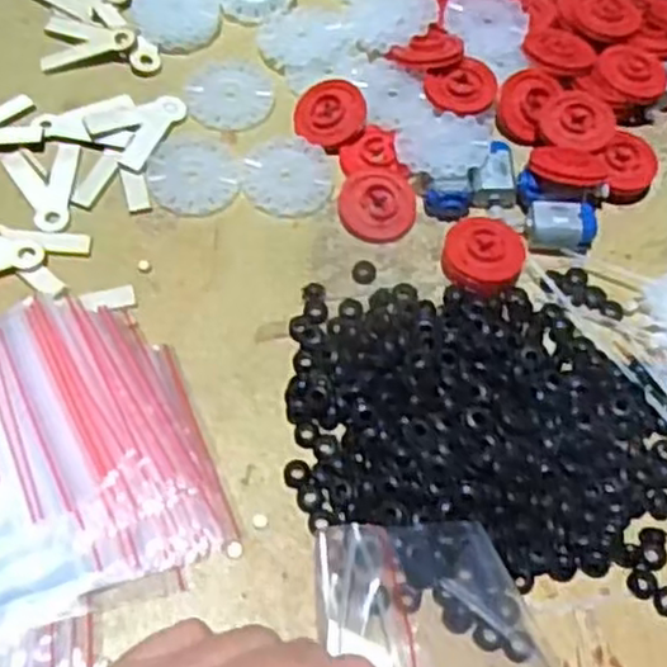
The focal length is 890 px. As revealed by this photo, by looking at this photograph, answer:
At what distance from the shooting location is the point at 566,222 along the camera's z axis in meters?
0.364

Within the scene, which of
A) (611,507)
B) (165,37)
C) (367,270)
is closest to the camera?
(611,507)

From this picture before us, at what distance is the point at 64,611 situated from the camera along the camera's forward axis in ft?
0.948

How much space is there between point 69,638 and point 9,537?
3.9 cm

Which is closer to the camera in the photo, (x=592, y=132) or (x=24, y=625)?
(x=24, y=625)

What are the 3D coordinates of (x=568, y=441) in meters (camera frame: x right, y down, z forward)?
(0.084, 0.039, 0.322)

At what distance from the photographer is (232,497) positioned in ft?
1.031

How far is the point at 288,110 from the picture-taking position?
0.399 meters

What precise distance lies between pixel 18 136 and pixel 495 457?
24.2cm

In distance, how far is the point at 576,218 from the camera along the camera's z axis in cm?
36.6

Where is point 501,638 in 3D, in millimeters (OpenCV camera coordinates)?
(55, 100, 297)

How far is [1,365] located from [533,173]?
0.742 ft

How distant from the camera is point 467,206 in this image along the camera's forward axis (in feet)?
1.236

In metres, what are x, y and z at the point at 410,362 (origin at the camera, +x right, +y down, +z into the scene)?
(0.028, 0.010, 0.327)

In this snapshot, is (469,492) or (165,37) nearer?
(469,492)

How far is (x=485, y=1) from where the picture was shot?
1.388 ft

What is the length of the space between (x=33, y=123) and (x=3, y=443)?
0.153 m

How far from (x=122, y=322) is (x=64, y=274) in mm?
34

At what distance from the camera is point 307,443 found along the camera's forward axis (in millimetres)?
325

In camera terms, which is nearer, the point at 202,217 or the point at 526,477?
the point at 526,477

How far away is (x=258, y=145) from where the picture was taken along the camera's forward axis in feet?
1.278

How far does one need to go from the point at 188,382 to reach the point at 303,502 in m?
0.064

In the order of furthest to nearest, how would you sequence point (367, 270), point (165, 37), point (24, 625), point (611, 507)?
point (165, 37) → point (367, 270) → point (611, 507) → point (24, 625)
